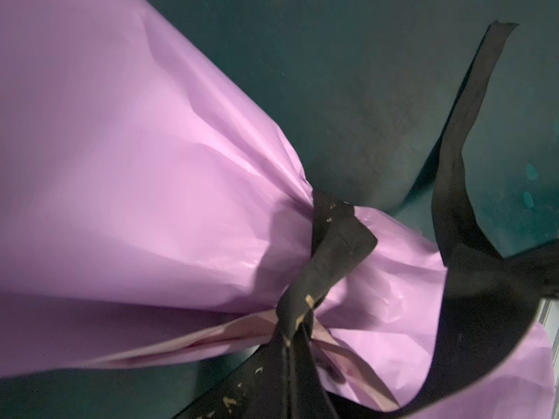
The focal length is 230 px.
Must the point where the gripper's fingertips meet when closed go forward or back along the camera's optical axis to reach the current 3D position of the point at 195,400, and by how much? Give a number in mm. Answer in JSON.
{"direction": "forward", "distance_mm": 35}

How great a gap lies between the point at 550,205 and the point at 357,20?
0.266m

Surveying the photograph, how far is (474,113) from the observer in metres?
0.211

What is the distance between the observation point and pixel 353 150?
0.564 ft

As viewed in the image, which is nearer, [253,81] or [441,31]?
[253,81]

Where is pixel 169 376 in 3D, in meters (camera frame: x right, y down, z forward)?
(-0.058, 0.083, 0.129)

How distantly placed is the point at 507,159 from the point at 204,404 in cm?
31.3

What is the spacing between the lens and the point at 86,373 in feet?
0.390

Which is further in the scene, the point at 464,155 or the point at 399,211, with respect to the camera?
the point at 464,155

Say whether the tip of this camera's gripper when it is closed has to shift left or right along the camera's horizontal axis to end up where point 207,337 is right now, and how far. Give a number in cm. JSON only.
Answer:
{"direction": "left", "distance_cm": 3.8}

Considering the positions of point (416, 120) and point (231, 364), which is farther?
point (416, 120)

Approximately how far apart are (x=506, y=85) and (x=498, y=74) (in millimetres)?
14

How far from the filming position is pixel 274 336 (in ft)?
0.283

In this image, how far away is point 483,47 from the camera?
0.728 ft

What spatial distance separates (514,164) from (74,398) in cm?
36.9

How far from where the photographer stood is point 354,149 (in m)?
0.172

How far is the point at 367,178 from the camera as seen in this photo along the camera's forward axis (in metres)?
0.174

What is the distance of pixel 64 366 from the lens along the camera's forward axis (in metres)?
0.111

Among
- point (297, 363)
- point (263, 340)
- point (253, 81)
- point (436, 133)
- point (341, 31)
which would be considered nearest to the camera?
point (297, 363)

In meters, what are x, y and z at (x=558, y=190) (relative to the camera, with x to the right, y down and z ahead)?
(0.301, -0.019, 0.241)

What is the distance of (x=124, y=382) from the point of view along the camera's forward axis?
12.3 cm

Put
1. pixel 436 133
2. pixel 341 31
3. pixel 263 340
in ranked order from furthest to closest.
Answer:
1. pixel 436 133
2. pixel 341 31
3. pixel 263 340

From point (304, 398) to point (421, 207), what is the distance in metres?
0.172

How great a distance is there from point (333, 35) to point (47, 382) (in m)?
0.256

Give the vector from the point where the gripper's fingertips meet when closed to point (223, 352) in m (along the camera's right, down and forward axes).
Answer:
(-0.031, 0.019, 0.027)

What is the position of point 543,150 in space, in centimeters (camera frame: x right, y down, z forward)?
(28.2, -5.9, 23.9)

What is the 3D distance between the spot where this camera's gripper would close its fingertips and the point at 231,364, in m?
0.062
